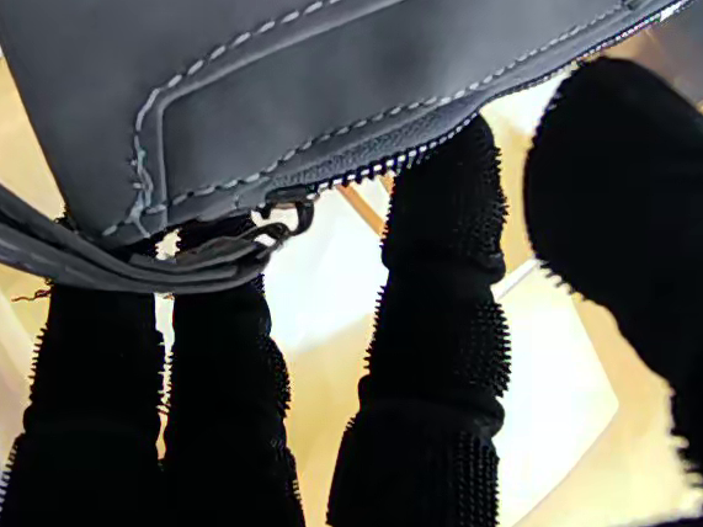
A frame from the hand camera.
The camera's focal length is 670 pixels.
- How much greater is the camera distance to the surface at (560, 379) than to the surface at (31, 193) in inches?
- approx. 8.5 in
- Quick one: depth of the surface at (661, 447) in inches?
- approx. 28.4 in
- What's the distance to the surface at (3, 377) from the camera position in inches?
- approx. 17.1 in
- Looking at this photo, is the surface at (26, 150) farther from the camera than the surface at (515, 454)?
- no
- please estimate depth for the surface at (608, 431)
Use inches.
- approx. 27.5 in
